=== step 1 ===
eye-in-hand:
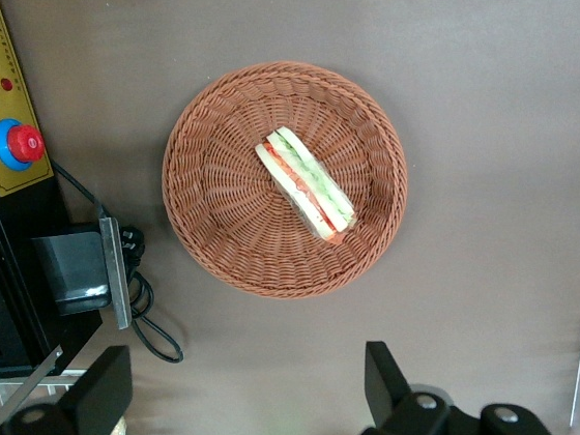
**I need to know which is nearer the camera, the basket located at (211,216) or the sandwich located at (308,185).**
the sandwich

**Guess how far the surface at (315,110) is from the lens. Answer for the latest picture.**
~485 millimetres

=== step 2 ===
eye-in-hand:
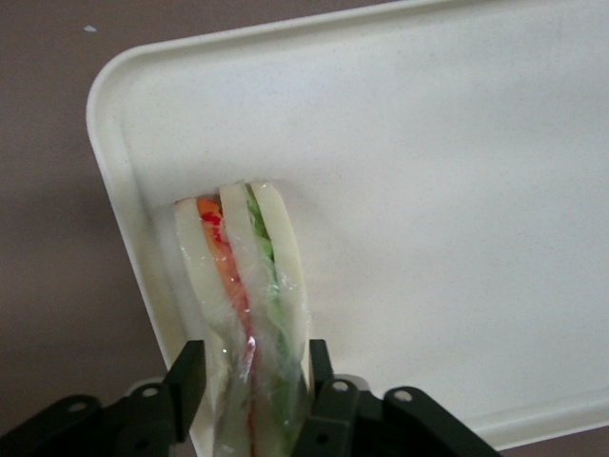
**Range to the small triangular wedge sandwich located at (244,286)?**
~151 millimetres

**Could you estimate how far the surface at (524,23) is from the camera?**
~183 millimetres

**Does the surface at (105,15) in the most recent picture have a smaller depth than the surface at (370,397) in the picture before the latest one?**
no

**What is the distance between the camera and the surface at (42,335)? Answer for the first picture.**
~481 millimetres

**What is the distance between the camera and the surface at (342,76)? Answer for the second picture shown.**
~181 millimetres

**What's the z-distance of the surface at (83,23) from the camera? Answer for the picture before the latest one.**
~476 millimetres

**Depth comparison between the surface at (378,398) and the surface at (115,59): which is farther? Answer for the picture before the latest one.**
the surface at (115,59)

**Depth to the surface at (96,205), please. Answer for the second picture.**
~186 millimetres

